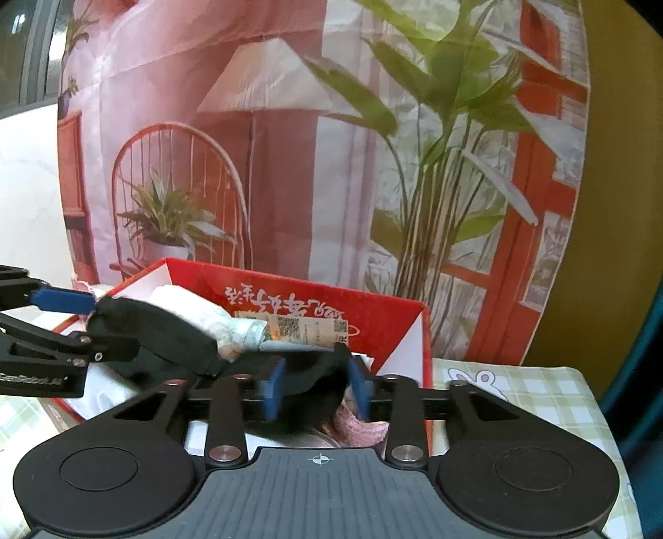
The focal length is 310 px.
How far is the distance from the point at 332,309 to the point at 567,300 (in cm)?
37.8

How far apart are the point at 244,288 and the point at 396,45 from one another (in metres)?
0.37

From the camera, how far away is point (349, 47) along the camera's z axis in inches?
12.99

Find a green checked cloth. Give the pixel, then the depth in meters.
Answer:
(517, 386), 0.349 meters

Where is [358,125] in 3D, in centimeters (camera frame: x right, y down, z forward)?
(5.5, -22.4, 38.0)

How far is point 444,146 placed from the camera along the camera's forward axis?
0.35 meters

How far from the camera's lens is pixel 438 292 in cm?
43.8

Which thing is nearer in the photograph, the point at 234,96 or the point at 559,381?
the point at 559,381

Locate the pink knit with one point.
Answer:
(361,429)

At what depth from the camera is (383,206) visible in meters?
0.42

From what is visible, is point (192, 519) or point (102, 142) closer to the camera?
point (192, 519)

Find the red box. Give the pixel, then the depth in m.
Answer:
[289, 286], 0.310 m

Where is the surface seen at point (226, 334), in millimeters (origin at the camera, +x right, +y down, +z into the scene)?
(-86, 43, 282)

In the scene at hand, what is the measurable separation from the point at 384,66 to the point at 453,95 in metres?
0.10

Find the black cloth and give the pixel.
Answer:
(315,372)

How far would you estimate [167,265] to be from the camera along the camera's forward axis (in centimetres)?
34.7

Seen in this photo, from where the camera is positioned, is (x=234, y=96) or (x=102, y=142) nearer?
(x=234, y=96)

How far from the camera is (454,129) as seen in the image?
0.34 m

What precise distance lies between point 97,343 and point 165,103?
0.50m

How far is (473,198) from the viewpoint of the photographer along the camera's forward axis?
36.7 cm

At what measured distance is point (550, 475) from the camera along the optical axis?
0.04 meters
